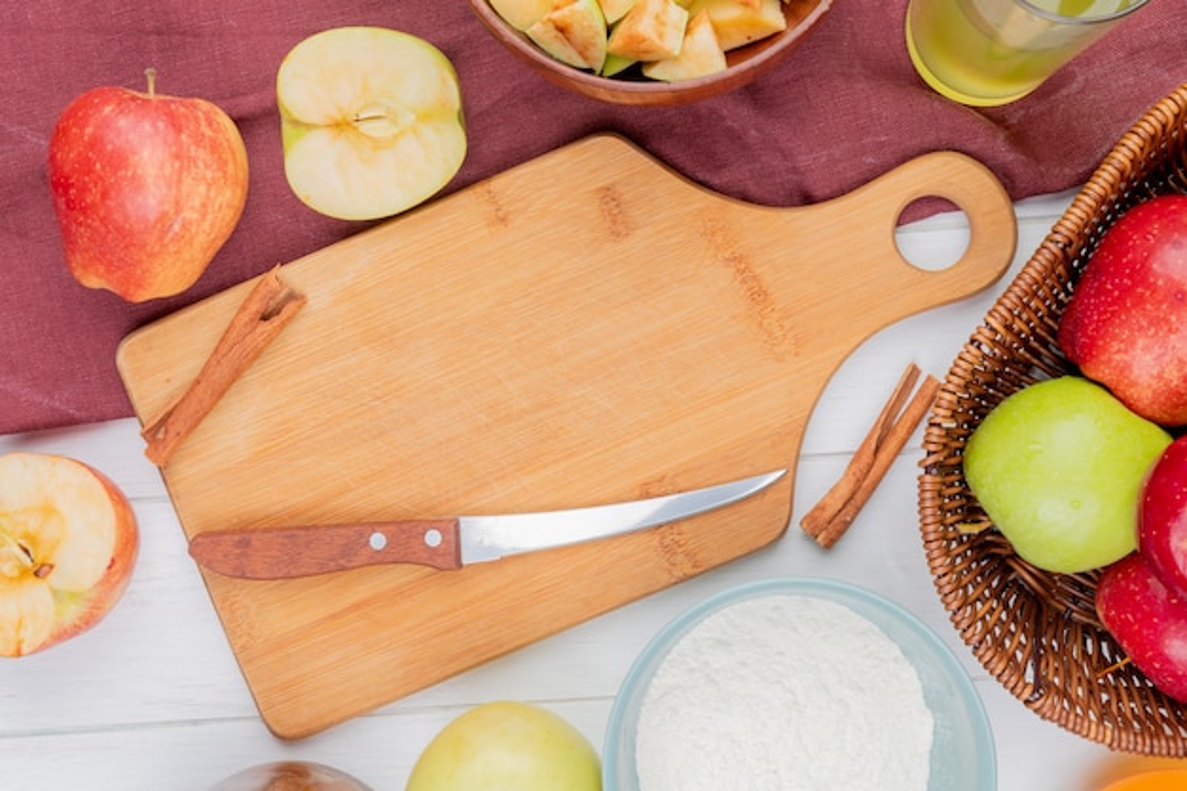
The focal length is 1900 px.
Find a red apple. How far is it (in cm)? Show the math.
Pixel: (145, 188)
Edges: (139, 300), (150, 71)
Size in the image = √((150 - 139)² + (300 - 71)²) = 229 px
True size ≈ 8.6 cm
Depth = focal length × true size / size in the image = 1900 × 8.6 / 229 = 71.4 cm
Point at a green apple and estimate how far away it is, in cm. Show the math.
Pixel: (1064, 473)
Edges: (1030, 386), (1100, 566)
Size in the image = √((1100 - 1030)² + (566 - 386)²) = 193 px
True size ≈ 6.8 cm
Depth = focal length × true size / size in the image = 1900 × 6.8 / 193 = 66.9 cm
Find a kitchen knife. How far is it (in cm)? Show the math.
Pixel: (446, 533)
Edges: (201, 562), (782, 477)
Size in the image = √((782 - 201)² + (562 - 477)²) = 587 px
True size ≈ 22.4 cm
Depth = focal length × true size / size in the image = 1900 × 22.4 / 587 = 72.5 cm
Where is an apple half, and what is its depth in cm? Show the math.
Pixel: (368, 122)
Edges: (340, 29), (397, 213)
Size in the image = √((397 - 340)² + (213 - 29)²) = 193 px
True size ≈ 7.4 cm
Depth = focal length × true size / size in the image = 1900 × 7.4 / 193 = 72.8 cm
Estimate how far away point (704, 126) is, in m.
0.756
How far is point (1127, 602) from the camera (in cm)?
67.6
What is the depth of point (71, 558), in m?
0.719
